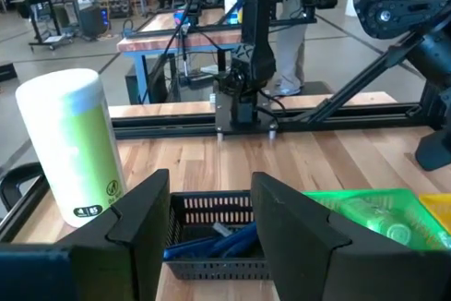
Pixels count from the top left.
How far does the hand have to reach forward to get level with the small green bottle located at x=365, y=213, in centimeters? Digits only.
Answer:
20.6
How far away from the fingertips is the black basket located at x=204, y=208, in centimeters? Digits only.
Answer:
32.3
Relative to the gripper, how far over to the left or right is the green basket located at x=398, y=200, in centimeters? Digits only. Positive means right.
Answer:
+26.2
Must the end effector translate rightward to align with the small green bottle located at x=365, y=213?
Answer:
Yes
How far does the hand have to reach forward to get level with the green basket located at x=398, y=200, in centimeters? Digits only.
Answer:
23.1
